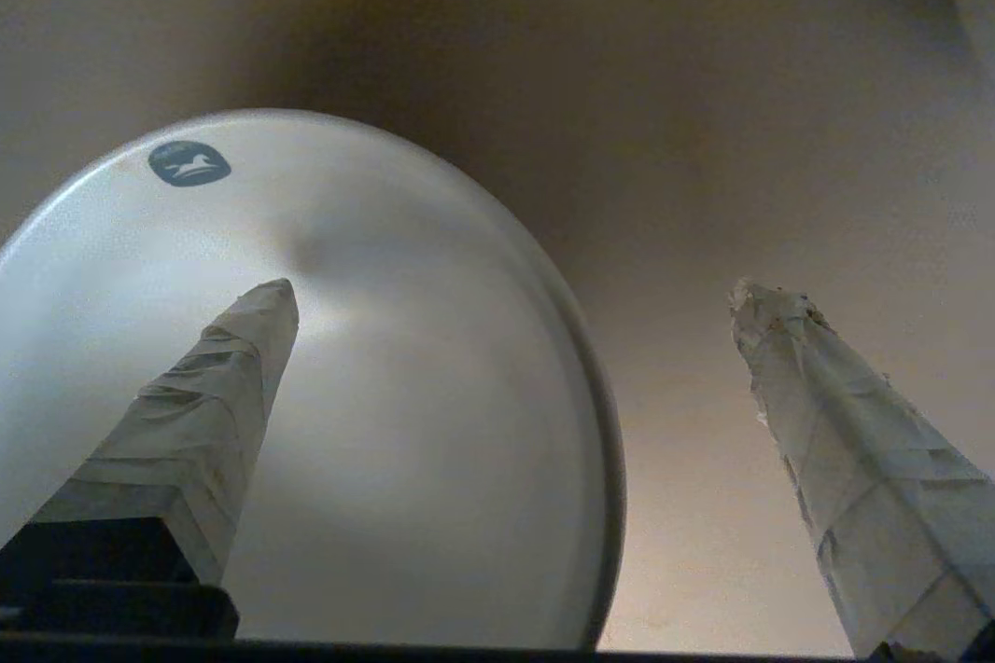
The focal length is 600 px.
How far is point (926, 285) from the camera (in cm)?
13.8
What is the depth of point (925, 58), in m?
0.141
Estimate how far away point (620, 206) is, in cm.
15.1
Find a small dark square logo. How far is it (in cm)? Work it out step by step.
Pixel: (189, 165)
Opposite edges: (149, 163), (227, 163)
Size in the image = 227 − 149 = 78 px
True size ≈ 1.3 cm
Distance = focal length × true size / size in the image = 600 × 1.3 / 78 = 10.0 cm
